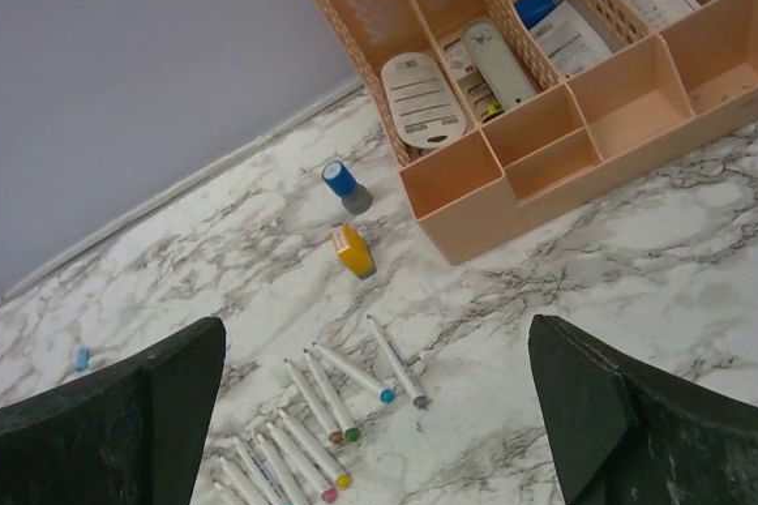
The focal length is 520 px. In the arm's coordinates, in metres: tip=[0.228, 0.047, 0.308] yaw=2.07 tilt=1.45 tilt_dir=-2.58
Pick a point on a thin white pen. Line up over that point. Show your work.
Thin white pen: at (309, 394)
Going straight down, the gripper lands at: (566, 477)
Error right in the image ≈ -0.225 m
Error up in the image ≈ 0.092 m
Image right, in the arm's axes = (cos(yaw), sin(yaw)) = (cos(2.07), sin(2.07)) = (-0.479, 0.878)
Image up, in the arm's axes = (-sin(yaw), cos(yaw)) = (-0.878, -0.479)
Move = error right × image right + error up × image up = -0.225 × (-0.479, 0.878) + 0.092 × (-0.878, -0.479) = (0.027, -0.242) m
New position = tip + move = (0.228, 0.047) + (0.027, -0.242) = (0.255, -0.195) m
Length of the move = √(0.027² + (-0.242)²) = 0.244 m
Lined up to begin with (within 0.02 m)? 0.244 ≥ 0.02, so no
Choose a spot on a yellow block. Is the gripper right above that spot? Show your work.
Yellow block: at (350, 247)
Going straight down, the gripper lands at: (566, 477)
Error right in the image ≈ -0.162 m
Error up in the image ≈ 0.219 m
Image right, in the arm's axes = (cos(yaw), sin(yaw)) = (cos(2.07), sin(2.07)) = (-0.479, 0.878)
Image up, in the arm's axes = (-sin(yaw), cos(yaw)) = (-0.878, -0.479)
Move = error right × image right + error up × image up = -0.162 × (-0.479, 0.878) + 0.219 × (-0.878, -0.479) = (-0.115, -0.247) m
New position = tip + move = (0.228, 0.047) + (-0.115, -0.247) = (0.113, -0.200) m
Length of the move = √((-0.115)² + (-0.247)²) = 0.272 m
Lined up (within 0.02 m)? 0.272 ≥ 0.02, so no
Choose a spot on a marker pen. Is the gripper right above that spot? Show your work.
Marker pen: at (367, 381)
Going straight down, the gripper lands at: (566, 477)
Error right in the image ≈ -0.162 m
Error up in the image ≈ 0.095 m
Image right, in the arm's axes = (cos(yaw), sin(yaw)) = (cos(2.07), sin(2.07)) = (-0.479, 0.878)
Image up, in the arm's axes = (-sin(yaw), cos(yaw)) = (-0.878, -0.479)
Move = error right × image right + error up × image up = -0.162 × (-0.479, 0.878) + 0.095 × (-0.878, -0.479) = (-0.006, -0.188) m
New position = tip + move = (0.228, 0.047) + (-0.006, -0.188) = (0.222, -0.141) m
Length of the move = √((-0.006)² + (-0.188)²) = 0.188 m
Lined up (within 0.02 m)? 0.188 ≥ 0.02, so no
